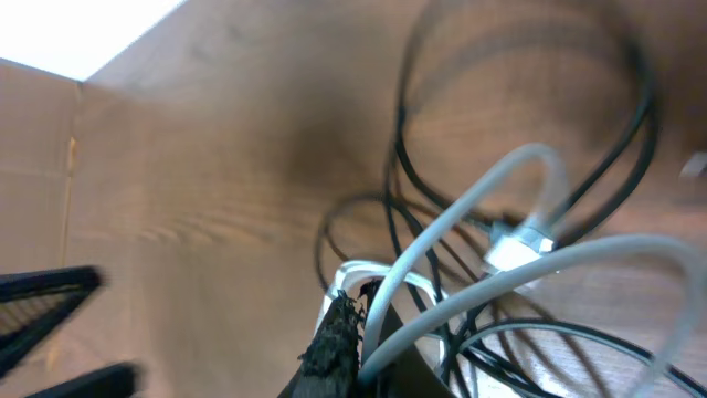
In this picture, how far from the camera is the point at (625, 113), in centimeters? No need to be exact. 18 centimeters
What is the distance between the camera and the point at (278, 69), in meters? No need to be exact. 0.36 meters
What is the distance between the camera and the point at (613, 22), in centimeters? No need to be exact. 19 centimeters
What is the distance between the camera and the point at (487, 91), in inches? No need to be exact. 9 inches
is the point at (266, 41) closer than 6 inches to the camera No
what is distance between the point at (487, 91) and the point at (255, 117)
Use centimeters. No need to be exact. 24 centimeters
